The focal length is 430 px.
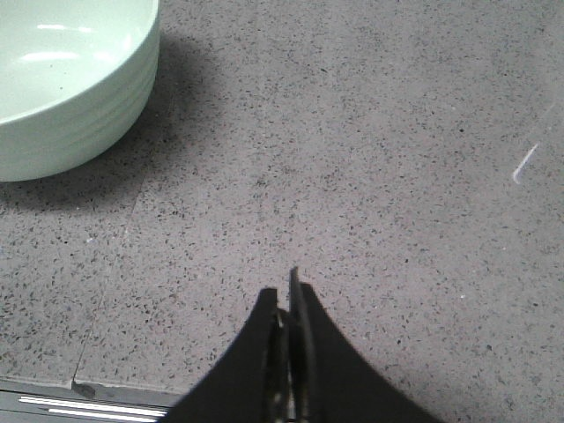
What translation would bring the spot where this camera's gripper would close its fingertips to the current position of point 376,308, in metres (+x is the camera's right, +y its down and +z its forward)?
(0.056, 0.033, 0.148)

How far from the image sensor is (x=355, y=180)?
0.317 metres

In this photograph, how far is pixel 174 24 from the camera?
0.406m

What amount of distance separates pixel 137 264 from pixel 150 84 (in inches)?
4.59

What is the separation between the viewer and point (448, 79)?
0.379 metres

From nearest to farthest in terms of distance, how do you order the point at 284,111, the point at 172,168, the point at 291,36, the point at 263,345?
the point at 263,345, the point at 172,168, the point at 284,111, the point at 291,36

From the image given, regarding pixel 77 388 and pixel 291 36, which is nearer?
pixel 77 388

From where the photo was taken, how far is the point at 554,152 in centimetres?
33.8

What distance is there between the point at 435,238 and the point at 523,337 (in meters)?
0.076

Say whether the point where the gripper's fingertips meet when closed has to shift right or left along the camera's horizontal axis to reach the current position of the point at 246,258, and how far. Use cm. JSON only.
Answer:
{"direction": "left", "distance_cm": 2.4}

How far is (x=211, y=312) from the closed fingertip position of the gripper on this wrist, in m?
0.153

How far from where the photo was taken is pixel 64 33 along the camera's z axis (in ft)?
1.160

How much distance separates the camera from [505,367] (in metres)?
0.249

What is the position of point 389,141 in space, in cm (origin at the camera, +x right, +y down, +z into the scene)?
(8.6, -4.7, 33.8)

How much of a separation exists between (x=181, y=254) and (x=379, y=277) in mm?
127

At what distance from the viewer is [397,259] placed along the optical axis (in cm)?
28.3

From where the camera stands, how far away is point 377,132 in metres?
0.343

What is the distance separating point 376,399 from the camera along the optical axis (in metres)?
0.065

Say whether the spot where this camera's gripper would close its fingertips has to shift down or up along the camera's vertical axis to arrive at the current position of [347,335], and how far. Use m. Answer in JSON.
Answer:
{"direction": "down", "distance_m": 0.047}

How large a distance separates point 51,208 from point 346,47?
28.0cm

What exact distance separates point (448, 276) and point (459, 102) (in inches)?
6.38

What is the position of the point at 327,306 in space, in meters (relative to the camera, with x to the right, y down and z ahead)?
(0.029, 0.064, 0.264)

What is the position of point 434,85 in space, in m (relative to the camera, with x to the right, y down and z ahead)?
(0.133, -0.099, 0.374)

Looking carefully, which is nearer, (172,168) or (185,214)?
(185,214)

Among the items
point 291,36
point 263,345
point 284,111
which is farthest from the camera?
point 291,36

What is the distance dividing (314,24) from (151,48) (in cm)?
20.9

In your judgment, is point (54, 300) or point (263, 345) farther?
point (54, 300)
